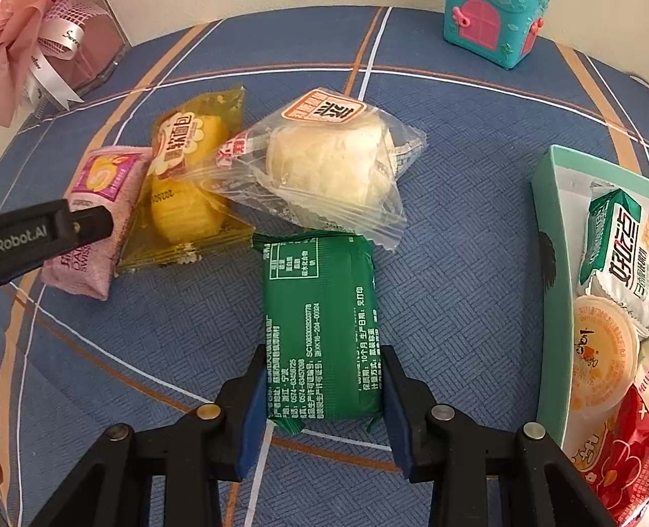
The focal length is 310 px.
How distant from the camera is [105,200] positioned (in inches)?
5.34

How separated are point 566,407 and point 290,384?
3.95 inches

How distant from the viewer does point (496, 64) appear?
19.0 centimetres

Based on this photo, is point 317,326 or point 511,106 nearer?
point 317,326

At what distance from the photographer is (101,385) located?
0.133m

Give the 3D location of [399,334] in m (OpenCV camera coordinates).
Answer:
(0.031, 0.030, 0.125)

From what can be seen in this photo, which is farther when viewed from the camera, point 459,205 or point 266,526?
point 459,205

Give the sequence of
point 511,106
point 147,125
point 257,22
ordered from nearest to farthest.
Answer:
point 511,106 → point 147,125 → point 257,22

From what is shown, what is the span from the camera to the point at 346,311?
0.105m

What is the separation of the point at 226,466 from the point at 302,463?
62 mm

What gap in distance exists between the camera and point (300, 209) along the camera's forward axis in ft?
0.361

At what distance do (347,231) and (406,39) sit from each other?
0.703 ft

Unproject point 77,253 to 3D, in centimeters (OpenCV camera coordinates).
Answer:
(-13.5, -0.6, 13.2)

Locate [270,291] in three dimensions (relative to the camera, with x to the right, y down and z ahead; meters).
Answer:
(-0.019, 0.010, 0.111)

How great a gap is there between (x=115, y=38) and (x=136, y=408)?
0.481m

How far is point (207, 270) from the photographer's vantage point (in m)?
0.150

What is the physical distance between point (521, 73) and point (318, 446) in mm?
291

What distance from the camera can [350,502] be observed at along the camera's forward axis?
0.329 ft

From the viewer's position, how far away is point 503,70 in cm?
18.6

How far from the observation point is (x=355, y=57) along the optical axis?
7.98 inches

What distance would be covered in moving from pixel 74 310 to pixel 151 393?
87mm

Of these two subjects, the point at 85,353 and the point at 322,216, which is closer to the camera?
the point at 322,216

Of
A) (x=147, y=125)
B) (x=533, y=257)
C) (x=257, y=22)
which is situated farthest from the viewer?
(x=257, y=22)
